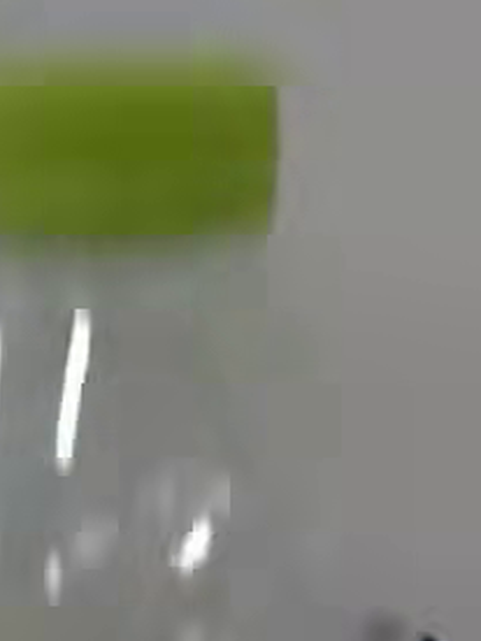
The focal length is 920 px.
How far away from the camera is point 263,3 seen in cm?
31.1

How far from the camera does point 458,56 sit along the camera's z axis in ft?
1.040

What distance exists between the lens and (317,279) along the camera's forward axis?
330 mm

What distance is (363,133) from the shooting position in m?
0.320

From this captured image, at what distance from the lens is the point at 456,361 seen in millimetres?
344

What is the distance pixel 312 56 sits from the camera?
31.5 cm

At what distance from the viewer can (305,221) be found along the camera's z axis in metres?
0.326
